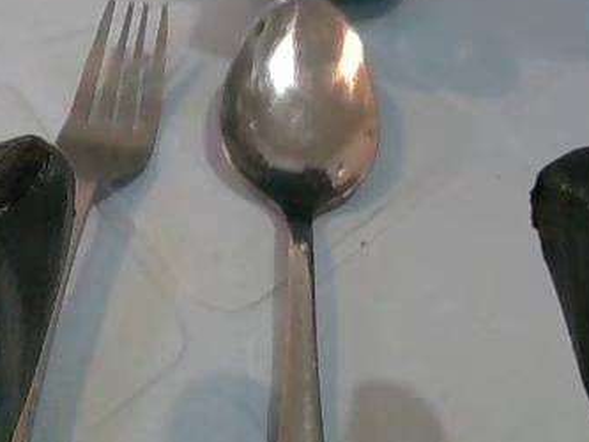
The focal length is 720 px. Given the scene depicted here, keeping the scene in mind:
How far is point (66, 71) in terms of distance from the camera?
19.5 cm

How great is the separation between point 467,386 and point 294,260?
0.141 feet

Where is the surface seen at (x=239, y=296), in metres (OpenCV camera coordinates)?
(-0.012, 0.015, 0.153)

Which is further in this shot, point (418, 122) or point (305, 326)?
point (418, 122)

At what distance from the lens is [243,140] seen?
17.6 cm

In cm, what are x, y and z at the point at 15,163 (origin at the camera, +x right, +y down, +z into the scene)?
(-3.4, -0.7, 8.5)

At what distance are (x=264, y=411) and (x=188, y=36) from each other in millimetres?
129

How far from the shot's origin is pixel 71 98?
18.9cm

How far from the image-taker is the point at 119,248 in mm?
157

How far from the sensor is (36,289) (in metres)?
0.087

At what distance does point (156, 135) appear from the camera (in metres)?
0.182

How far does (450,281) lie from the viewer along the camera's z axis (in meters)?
0.163

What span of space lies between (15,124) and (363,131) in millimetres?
89

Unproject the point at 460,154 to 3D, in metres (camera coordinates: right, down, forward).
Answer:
(0.045, -0.018, 0.196)

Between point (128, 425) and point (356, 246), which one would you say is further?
point (356, 246)

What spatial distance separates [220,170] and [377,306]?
0.173ft

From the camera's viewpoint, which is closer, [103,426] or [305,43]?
[103,426]

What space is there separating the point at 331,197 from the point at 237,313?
0.125 ft

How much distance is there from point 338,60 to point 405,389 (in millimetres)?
84

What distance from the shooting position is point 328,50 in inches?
7.18

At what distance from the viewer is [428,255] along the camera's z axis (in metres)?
0.168
